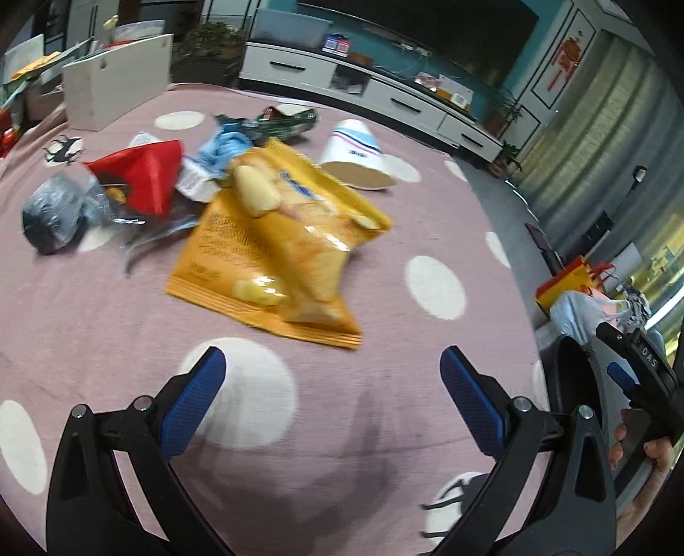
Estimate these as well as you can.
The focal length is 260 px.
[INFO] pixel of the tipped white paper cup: (x=357, y=158)
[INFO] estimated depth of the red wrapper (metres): 0.125
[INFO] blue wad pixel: (x=225, y=147)
